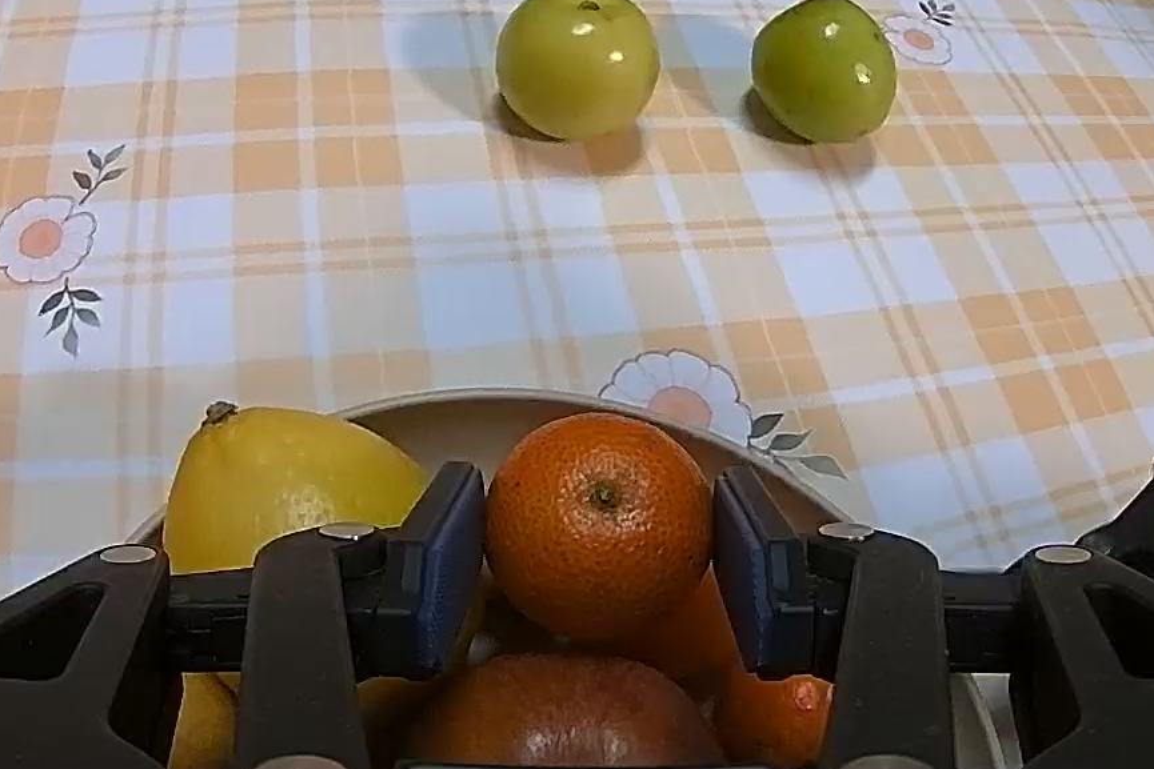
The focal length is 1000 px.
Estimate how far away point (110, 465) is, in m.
0.21
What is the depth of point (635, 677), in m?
0.14
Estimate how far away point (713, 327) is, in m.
0.27
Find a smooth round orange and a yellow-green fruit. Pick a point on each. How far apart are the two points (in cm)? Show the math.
Smooth round orange: pixel (595, 507), depth ~ 13.7 cm
Yellow-green fruit: pixel (825, 61), depth ~ 29.7 cm
Offset in the image plane ~ 11.8 cm
Depth offset = 29.7 - 13.7 = 16.0 cm
Total distance = sqrt(offset in the image plane**2 + depth offset**2) = sqrt(11.8**2 + 16.0**2) = 19.9 cm
